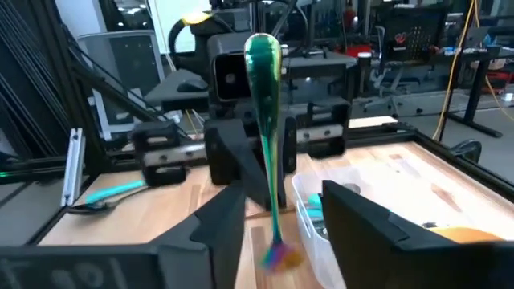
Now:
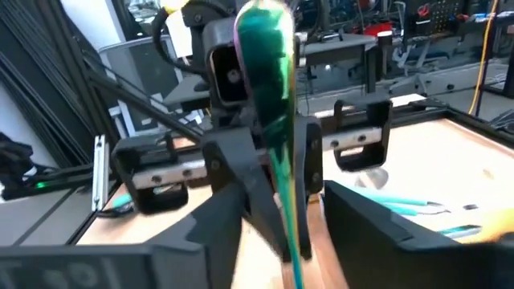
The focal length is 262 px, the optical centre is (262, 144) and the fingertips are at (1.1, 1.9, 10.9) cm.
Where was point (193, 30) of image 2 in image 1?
[197, 37]
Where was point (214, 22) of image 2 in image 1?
[218, 35]
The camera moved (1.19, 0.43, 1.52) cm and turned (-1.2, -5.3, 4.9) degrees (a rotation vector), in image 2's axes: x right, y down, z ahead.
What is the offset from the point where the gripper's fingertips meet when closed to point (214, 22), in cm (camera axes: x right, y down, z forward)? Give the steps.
Same point in image 1: (218, 35)
Lens distortion: small
With the camera's turn undone = (218, 35) rotated by (1.2, 5.3, -4.9) degrees = (233, 33)
Disparity in x = 233 − 214 = 19 px
Pixels from centre = 233 − 262 = -29 px
Depth = (focal length × move right − pixels from centre × move ahead) / disparity = (262 × 1.19 − (-29) × 1.52) / 19 = (311.78 − (-44.08)) / 19 = 355.86 / 19 = 18.7 cm
Right of the camera = (x − centre x) × depth / focal length = (214 − 262) × 18.7 / 262 = -3.4 cm
Down from the camera = (y − centre y) × depth / focal length = (22 − 144) × 18.7 / 262 = -8.7 cm
Offset = (right, down, depth) − fingertips = (-3.4, -8.7, 18.7) − (1.1, 1.9, 10.9) = (-4.5, -10.6, 7.8) cm
Is that point where the fingertips would close? no
